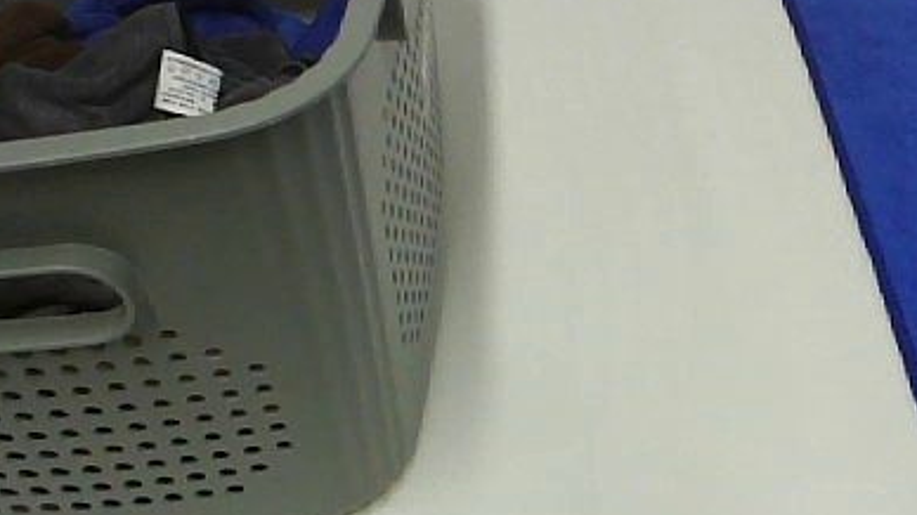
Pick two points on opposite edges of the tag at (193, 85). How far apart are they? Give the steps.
Actual span: about 2.5 cm
Opposite edges: (158, 80), (218, 90)
Span in the image = sqrt((218 - 158)^2 + (90 - 80)^2) = 61 px
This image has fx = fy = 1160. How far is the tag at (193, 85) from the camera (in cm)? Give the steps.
Depth = focal length * actual span / span in the image = 1160 * 2.5 / 61 = 47.5 cm
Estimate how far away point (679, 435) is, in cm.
45.2
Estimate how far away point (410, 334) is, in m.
0.422
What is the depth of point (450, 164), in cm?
56.5
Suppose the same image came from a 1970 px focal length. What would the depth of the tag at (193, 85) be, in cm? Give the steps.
Depth = focal length * actual span / span in the image = 1970 * 2.5 / 61 = 80.7 cm
